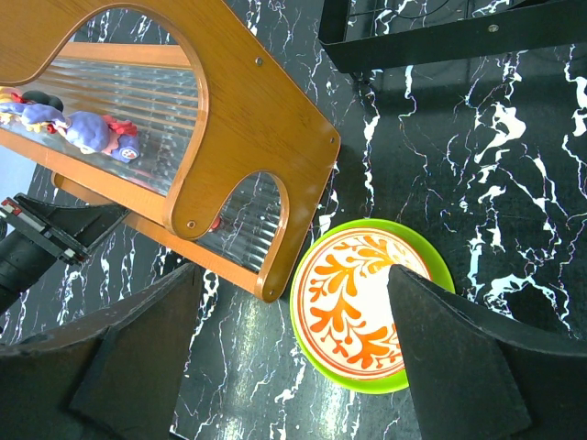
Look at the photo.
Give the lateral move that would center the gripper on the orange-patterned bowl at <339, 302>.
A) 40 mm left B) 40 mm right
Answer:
B
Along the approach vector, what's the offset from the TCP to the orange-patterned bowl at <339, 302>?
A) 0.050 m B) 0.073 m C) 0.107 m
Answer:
B
